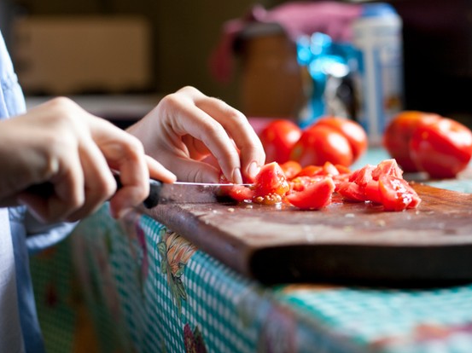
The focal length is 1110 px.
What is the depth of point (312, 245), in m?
0.755
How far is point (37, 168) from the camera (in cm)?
73.5
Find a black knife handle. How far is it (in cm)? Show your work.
Pixel: (148, 200)
Endpoints: (27, 188), (160, 192)
Size in the image = sqrt((160 - 27)^2 + (192 - 188)^2) = 133 px
Physical size ≈ 10.3 cm
Depth = focal length * physical size / size in the image = 1110 * 10.3 / 133 = 86.0 cm
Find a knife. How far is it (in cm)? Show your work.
Pixel: (165, 191)
Endpoints: (26, 189), (247, 186)
Size in the image = sqrt((247 - 26)^2 + (189 - 186)^2) = 221 px
Physical size ≈ 17.9 cm
Depth = focal length * physical size / size in the image = 1110 * 17.9 / 221 = 89.9 cm
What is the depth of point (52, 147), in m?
0.734
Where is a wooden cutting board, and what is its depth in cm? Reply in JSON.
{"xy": [372, 239], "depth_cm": 75.8}
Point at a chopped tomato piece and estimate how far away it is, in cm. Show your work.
Pixel: (313, 195)
Endpoints: (291, 204), (334, 187)
Size in the image = sqrt((334 - 291)^2 + (204 - 187)^2) = 46 px
Physical size ≈ 3.7 cm
Depth = focal length * physical size / size in the image = 1110 * 3.7 / 46 = 89.3 cm
